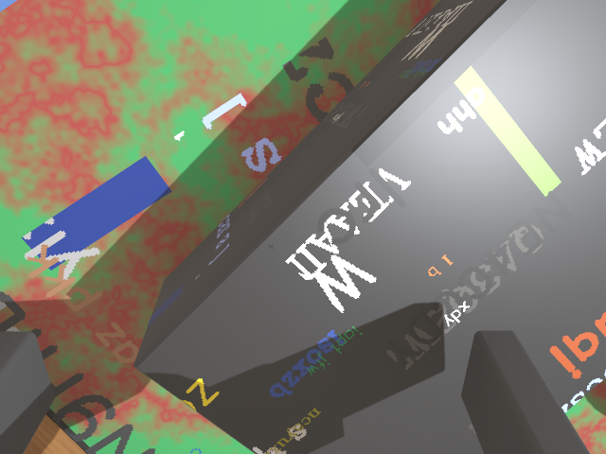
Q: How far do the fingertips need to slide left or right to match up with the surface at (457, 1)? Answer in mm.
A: Right by 62 mm.
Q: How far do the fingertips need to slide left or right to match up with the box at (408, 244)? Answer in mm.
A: Right by 41 mm.
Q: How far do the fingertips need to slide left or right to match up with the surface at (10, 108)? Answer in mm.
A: Left by 89 mm.
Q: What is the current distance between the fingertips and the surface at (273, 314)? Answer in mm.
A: Roughly 13 mm.
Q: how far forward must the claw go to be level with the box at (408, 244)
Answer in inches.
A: Roughly 0.7 in.
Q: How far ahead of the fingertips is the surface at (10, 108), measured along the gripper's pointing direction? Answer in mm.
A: Roughly 72 mm.
